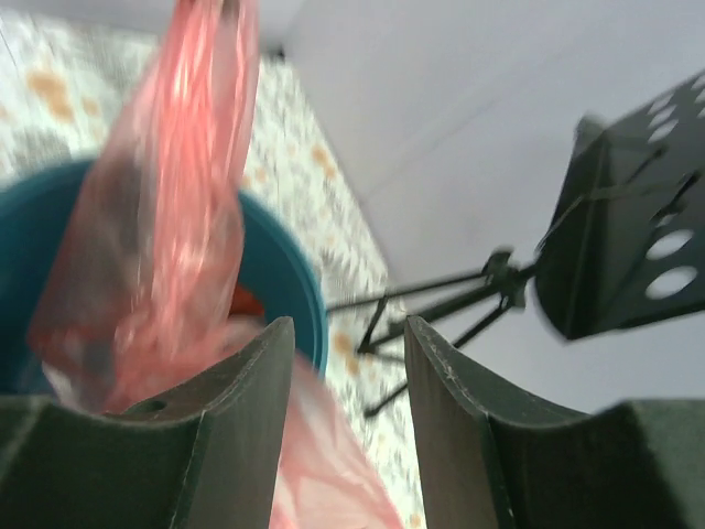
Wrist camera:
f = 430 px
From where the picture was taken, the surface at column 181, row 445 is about 2.1in away.
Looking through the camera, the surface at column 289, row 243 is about 14.7in away.
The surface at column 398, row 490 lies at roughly 26.0in from the camera.
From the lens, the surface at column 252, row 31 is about 10.8in away.
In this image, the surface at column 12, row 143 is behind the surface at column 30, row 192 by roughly 10.2in.
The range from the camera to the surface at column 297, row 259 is 14.7in.
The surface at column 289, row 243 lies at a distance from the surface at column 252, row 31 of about 6.4in.
